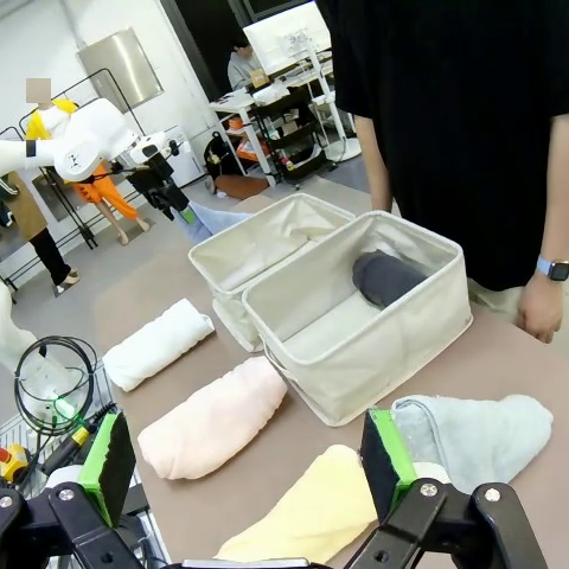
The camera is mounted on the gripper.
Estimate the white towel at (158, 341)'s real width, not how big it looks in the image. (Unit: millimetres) 88mm
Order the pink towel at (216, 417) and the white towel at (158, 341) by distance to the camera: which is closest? the pink towel
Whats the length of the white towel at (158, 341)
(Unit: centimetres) 21.9cm
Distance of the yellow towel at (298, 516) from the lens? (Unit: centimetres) 42.9cm
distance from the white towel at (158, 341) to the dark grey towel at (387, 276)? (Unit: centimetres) 42.7cm
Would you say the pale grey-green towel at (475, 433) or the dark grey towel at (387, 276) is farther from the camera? the dark grey towel
